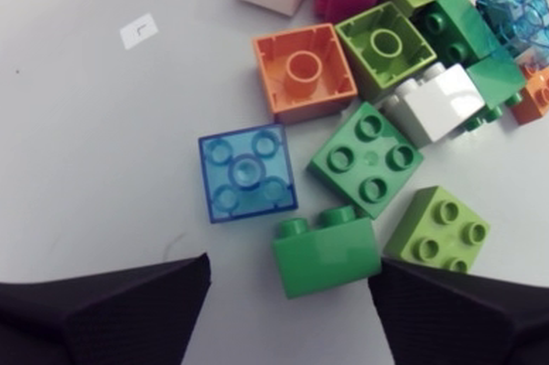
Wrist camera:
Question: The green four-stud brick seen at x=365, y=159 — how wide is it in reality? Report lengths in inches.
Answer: about 1.3 inches

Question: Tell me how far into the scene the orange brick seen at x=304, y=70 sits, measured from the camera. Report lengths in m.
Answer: about 0.119 metres

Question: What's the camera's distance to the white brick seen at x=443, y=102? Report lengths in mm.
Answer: about 103 millimetres

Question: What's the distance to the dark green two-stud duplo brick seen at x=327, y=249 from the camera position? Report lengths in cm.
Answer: about 9.8 centimetres

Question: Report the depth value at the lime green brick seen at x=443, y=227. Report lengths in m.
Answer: about 0.112 metres

